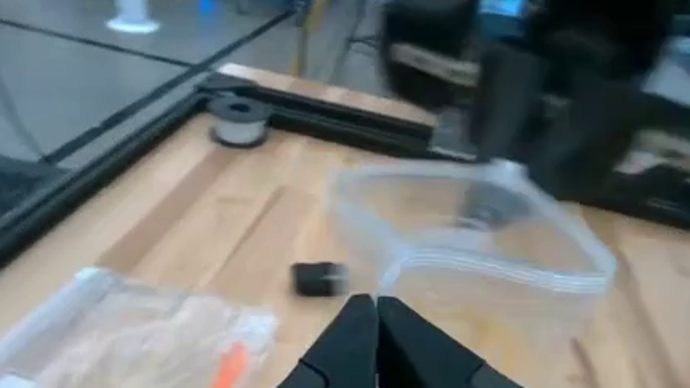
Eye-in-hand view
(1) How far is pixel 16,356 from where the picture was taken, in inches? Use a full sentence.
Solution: From the viewpoint of this photo, pixel 16,356 is 11.6 inches away.
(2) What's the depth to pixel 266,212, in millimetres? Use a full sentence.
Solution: In this image, the depth of pixel 266,212 is roughly 479 millimetres.
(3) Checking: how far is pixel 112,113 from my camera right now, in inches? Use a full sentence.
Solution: Pixel 112,113 sits 91.1 inches from the camera.
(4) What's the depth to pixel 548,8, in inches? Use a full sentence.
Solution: Pixel 548,8 has a depth from the camera of 8.9 inches.
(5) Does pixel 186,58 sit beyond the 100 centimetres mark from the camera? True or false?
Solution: True
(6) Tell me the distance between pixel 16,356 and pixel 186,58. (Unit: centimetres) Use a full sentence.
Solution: distance from pixel 16,356 to pixel 186,58 is roughly 297.6 centimetres
